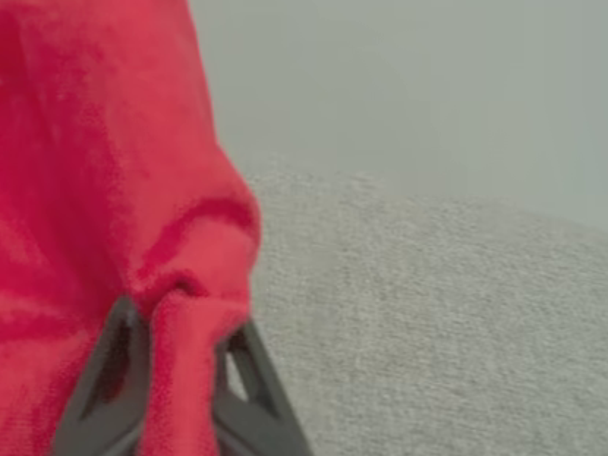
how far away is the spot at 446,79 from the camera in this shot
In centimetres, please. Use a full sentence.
From the lens, the spot at 446,79 is about 56.5 centimetres away.
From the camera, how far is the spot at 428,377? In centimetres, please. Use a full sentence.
The distance from the camera to the spot at 428,377 is 20.4 centimetres.
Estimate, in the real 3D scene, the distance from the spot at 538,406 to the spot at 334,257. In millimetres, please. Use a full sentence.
From the spot at 538,406 to the spot at 334,257 it is 69 millimetres.
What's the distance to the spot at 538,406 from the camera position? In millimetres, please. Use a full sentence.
The camera sees the spot at 538,406 at a depth of 212 millimetres.
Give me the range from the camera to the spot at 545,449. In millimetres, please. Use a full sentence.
The distance from the camera to the spot at 545,449 is 200 millimetres.
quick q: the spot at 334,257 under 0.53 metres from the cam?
yes
